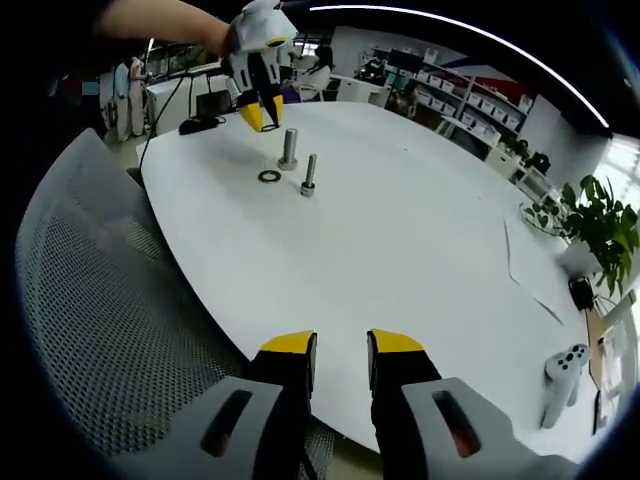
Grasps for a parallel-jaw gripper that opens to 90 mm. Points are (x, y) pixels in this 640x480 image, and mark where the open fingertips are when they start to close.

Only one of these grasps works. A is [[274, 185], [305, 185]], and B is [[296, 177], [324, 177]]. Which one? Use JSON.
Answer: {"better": "B", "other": "misses"}

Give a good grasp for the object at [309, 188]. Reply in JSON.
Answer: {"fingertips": [[297, 173], [321, 178]]}

